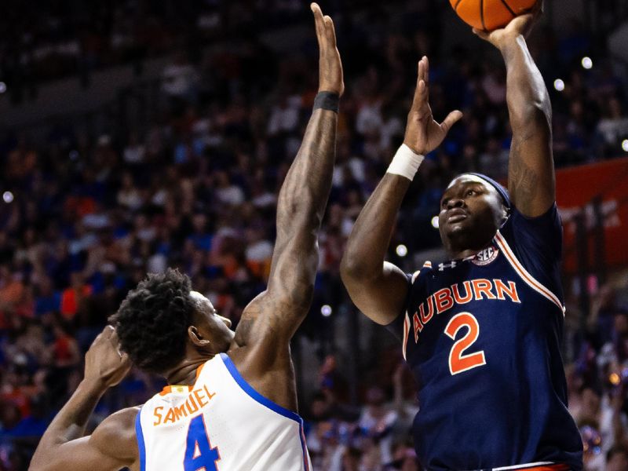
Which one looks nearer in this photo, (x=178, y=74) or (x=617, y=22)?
(x=617, y=22)

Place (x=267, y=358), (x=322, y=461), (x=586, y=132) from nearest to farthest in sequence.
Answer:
(x=267, y=358), (x=322, y=461), (x=586, y=132)

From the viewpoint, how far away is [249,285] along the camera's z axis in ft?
69.8

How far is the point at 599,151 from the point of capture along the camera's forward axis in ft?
64.2

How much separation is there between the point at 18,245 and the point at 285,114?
3.85 meters

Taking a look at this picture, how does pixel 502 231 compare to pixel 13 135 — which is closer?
pixel 502 231

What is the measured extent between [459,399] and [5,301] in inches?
755

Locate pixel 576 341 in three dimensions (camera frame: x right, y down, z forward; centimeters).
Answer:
(204, 82, 1669)

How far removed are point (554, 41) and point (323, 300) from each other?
19.2 ft

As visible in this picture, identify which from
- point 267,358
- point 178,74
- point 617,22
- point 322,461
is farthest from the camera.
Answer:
point 178,74

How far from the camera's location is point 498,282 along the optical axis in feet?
23.6

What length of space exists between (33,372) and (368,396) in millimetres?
5726

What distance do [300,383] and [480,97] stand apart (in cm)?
528

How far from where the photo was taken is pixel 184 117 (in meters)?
30.7

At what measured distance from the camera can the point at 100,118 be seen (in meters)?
34.5

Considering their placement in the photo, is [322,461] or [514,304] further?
[322,461]

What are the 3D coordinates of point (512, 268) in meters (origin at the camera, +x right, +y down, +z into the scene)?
(0.67, 0.11, 7.21)

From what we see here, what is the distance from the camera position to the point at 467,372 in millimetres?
7004

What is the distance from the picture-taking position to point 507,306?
7.10 meters

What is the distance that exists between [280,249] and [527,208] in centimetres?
88

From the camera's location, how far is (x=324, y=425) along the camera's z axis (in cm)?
1759

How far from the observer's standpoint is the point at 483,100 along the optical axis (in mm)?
23078

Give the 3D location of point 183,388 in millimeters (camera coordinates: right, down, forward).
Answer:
(-418, 491, 6863)
